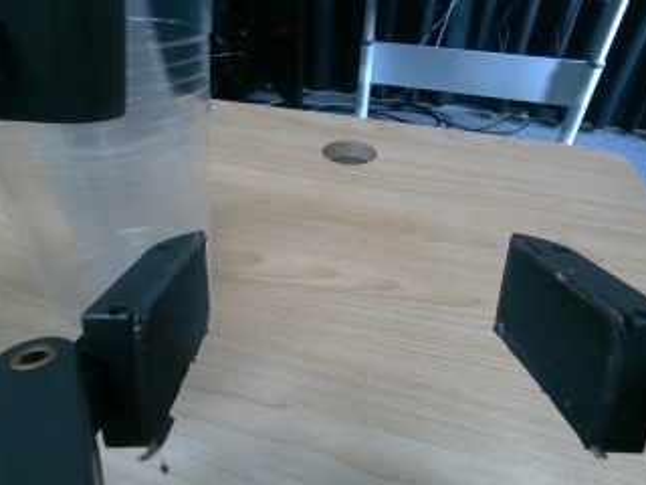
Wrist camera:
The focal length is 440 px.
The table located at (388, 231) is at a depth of 305mm.
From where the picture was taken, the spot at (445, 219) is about 319mm away.
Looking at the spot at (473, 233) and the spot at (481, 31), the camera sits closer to the spot at (473, 233).
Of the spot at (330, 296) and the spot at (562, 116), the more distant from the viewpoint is the spot at (562, 116).
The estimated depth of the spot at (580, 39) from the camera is 1755mm.
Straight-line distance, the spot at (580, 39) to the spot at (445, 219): 1883mm.
